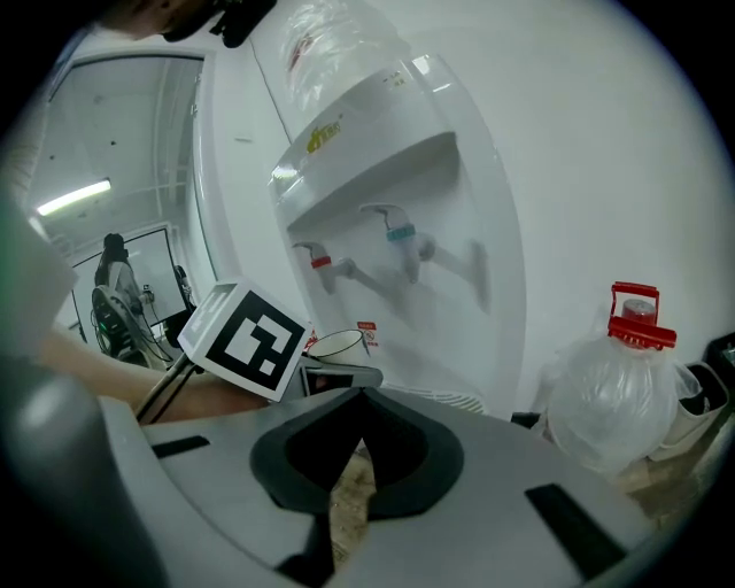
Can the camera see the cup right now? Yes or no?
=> Yes
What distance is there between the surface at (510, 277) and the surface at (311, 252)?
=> 210 millimeters
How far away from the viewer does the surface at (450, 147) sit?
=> 105 millimeters
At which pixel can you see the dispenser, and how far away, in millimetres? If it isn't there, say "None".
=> (378, 151), 129 millimeters
